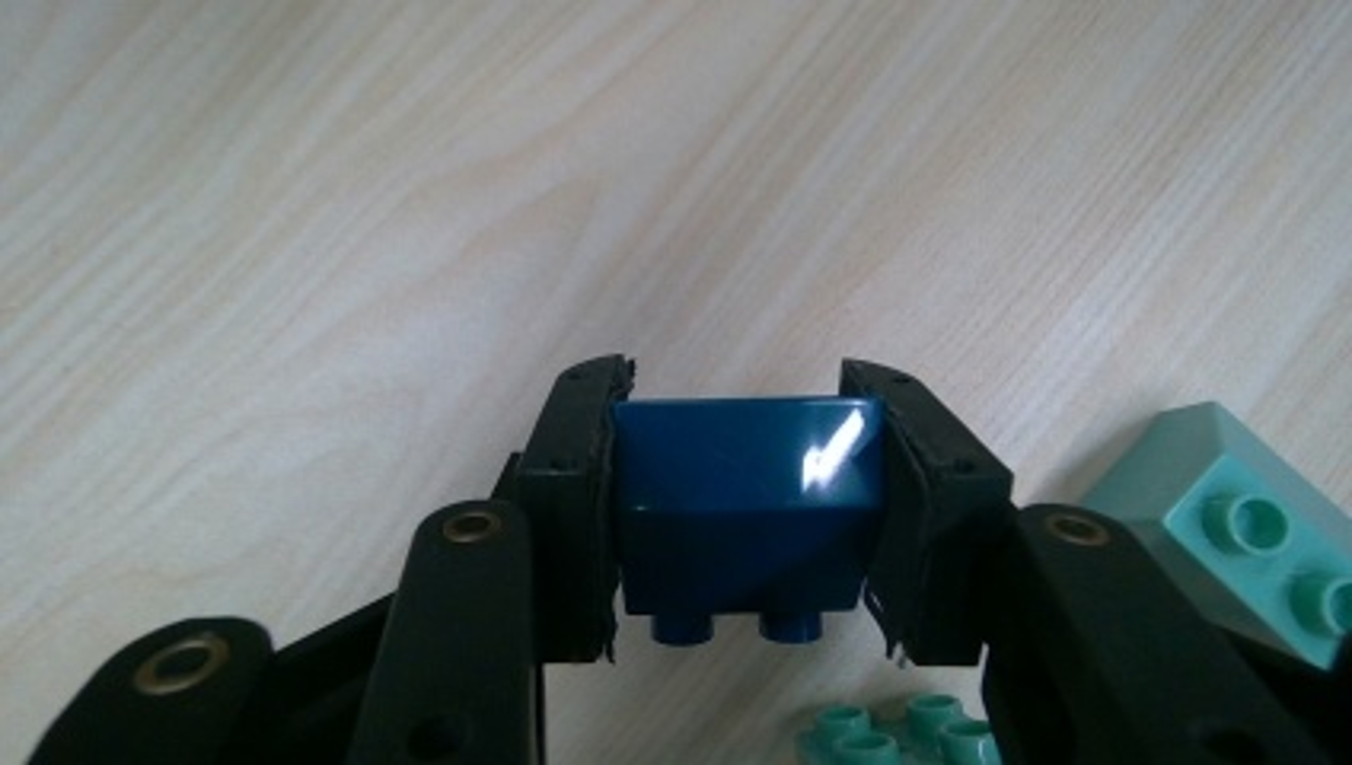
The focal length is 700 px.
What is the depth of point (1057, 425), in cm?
13.6
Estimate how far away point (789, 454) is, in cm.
8.7
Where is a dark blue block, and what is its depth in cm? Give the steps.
Location: (747, 473)
Endpoints: (749, 400), (749, 610)
Size in pixels = 610 - 400 = 210 px
True size ~ 2.8 cm
Depth = focal length * true size / size in pixels = 700 * 2.8 / 210 = 9.3 cm
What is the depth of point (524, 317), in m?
0.14
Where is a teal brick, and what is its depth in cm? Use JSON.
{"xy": [1241, 530], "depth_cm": 10.2}
